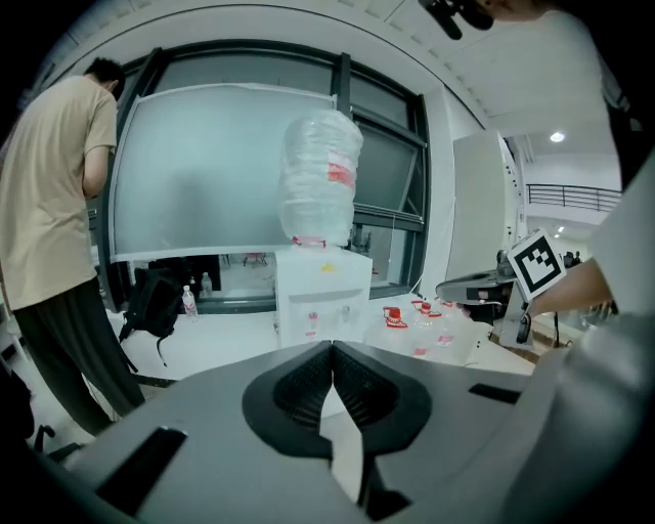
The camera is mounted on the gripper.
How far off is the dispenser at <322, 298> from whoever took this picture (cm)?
Roughly 48.7 cm.

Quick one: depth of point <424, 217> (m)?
Roughly 1.305 m.

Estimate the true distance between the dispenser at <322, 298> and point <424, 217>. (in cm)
Roughly 134.6 cm.

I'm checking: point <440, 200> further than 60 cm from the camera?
Yes.

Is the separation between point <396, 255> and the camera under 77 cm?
No.

